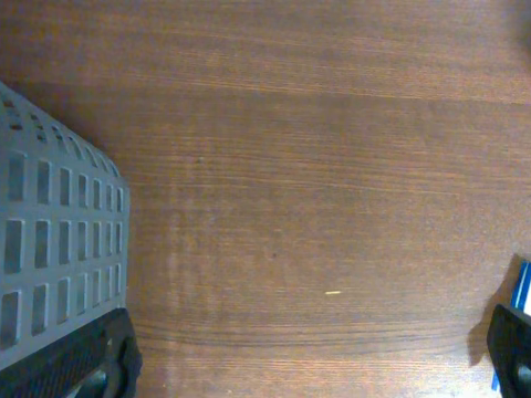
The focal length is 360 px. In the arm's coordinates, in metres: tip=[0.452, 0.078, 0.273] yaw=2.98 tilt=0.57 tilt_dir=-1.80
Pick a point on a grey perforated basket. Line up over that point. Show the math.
Grey perforated basket: pixel (43, 191)
Going straight down, the gripper lands at: (301, 262)
Gap right in the picture ≈ -0.149 m
Gap up in the picture ≈ 0.048 m
Picture right, in the arm's axes = (cos(yaw), sin(yaw)) = (cos(2.98), sin(2.98)) = (-0.987, 0.161)
Picture up, in the arm's axes = (-sin(yaw), cos(yaw)) = (-0.161, -0.987)
Move = gap right × picture right + gap up × picture up = -0.149 × (-0.987, 0.161) + 0.048 × (-0.161, -0.987) = (0.139, -0.071) m
New position = tip + move = (0.452, 0.078) + (0.139, -0.071) = (0.591, 0.007) m
Length of the move = √(0.139² + (-0.071)²) = 0.156 m
Lined up to begin with (within 0.02 m)? 0.156 ≥ 0.02, so no
